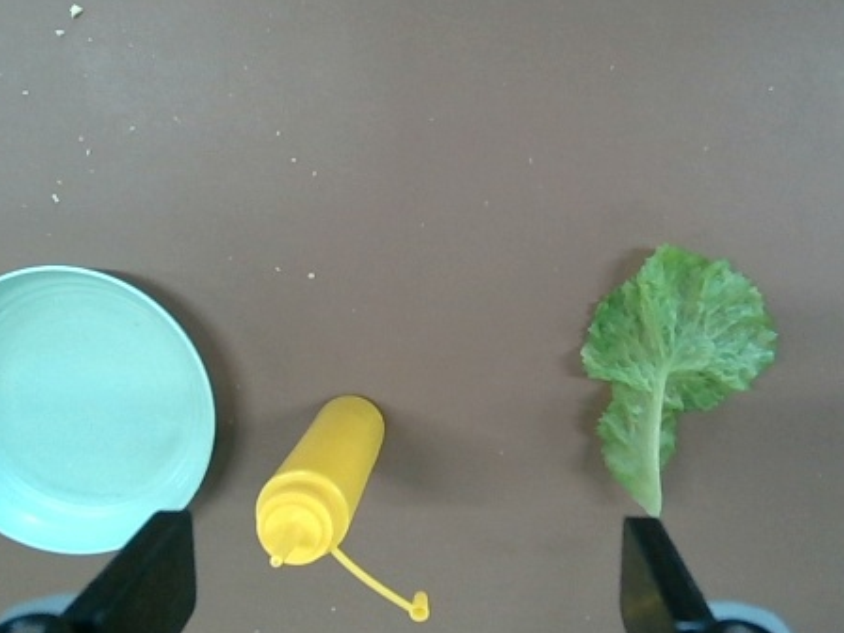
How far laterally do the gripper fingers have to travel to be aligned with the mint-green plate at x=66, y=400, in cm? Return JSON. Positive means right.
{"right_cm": -26.0}
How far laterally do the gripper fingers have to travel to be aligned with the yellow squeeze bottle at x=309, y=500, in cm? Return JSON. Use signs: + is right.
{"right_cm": -6.2}
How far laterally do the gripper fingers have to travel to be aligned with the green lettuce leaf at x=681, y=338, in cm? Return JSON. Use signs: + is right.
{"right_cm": 15.5}
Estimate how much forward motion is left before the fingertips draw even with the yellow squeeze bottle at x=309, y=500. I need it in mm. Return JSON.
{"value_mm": 183}
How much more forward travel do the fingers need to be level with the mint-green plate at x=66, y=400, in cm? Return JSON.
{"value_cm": 33.3}
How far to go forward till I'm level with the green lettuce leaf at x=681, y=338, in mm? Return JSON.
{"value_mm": 305}
